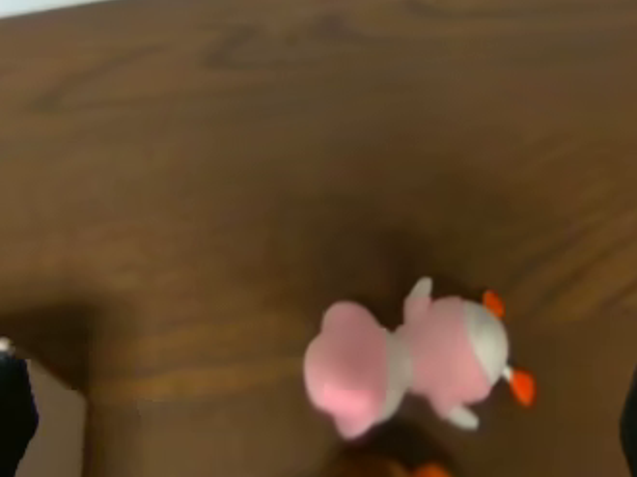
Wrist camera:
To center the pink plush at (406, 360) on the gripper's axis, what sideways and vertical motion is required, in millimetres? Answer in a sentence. It's 44 mm right and 148 mm down in the gripper's frame.
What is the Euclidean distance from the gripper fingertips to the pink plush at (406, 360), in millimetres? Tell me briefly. About 240 mm.
